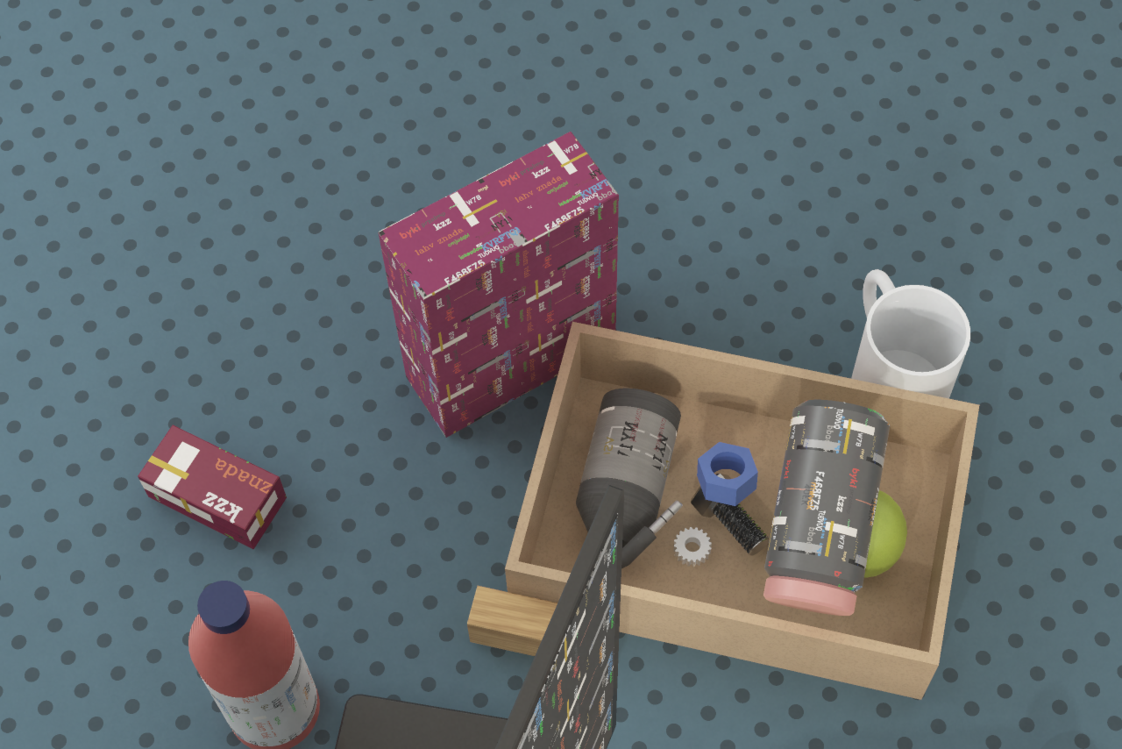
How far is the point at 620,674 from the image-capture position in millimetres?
1335

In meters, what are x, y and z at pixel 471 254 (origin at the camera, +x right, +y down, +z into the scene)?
(-0.060, -0.080, 1.249)

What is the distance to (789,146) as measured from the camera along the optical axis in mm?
1540

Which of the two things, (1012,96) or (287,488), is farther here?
(1012,96)

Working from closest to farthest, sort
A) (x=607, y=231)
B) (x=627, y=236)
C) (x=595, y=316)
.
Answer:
(x=607, y=231)
(x=595, y=316)
(x=627, y=236)

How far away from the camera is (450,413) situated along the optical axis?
1393 mm

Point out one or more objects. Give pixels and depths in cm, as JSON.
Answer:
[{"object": "jar", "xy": [826, 506], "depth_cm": 125.2}]

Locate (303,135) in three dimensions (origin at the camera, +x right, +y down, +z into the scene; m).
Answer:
(-0.213, -0.198, 1.553)

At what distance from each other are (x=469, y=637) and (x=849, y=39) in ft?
2.026

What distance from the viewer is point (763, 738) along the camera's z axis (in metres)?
1.312

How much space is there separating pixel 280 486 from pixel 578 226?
11.93 inches

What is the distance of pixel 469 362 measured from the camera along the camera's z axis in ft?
4.410

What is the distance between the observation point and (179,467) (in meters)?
1.372

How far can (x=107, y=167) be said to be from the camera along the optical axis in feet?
5.058

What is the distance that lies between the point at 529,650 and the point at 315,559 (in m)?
0.175

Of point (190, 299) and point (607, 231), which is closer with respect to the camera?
point (607, 231)

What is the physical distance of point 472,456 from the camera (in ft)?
4.645

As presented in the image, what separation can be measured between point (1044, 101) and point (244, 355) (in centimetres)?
68.8
